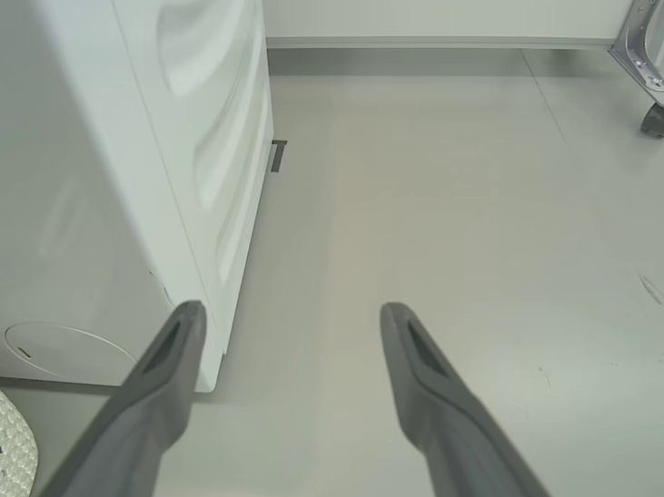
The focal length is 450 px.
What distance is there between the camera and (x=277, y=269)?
564 mm

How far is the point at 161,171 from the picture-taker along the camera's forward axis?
285 millimetres

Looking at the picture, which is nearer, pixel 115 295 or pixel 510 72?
pixel 115 295

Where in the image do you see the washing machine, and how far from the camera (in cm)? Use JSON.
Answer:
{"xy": [58, 176], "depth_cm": 22.1}

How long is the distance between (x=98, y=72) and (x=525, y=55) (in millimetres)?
1041

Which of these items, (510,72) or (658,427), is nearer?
(658,427)

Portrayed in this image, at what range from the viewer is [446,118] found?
0.85 meters

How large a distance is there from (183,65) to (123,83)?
0.10 meters

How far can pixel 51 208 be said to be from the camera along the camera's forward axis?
23.6cm

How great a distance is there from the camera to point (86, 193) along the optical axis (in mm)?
229

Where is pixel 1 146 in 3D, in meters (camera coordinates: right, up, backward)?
(-0.161, 0.051, -0.208)

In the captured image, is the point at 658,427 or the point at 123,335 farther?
the point at 658,427

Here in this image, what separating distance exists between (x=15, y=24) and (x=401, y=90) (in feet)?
2.74

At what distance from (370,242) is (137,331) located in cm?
34.9

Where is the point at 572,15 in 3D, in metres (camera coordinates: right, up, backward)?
(0.413, 0.400, -0.887)

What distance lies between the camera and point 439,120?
0.85 m

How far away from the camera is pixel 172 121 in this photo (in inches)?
11.96

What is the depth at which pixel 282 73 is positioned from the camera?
100.2cm
